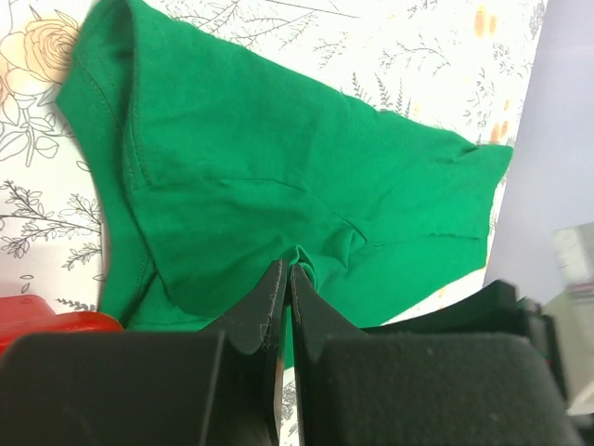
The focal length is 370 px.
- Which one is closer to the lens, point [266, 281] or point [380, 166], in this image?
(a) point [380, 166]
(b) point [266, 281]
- b
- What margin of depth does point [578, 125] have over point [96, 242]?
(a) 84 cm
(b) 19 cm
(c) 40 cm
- c
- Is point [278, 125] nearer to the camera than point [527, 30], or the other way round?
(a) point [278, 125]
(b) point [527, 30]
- a
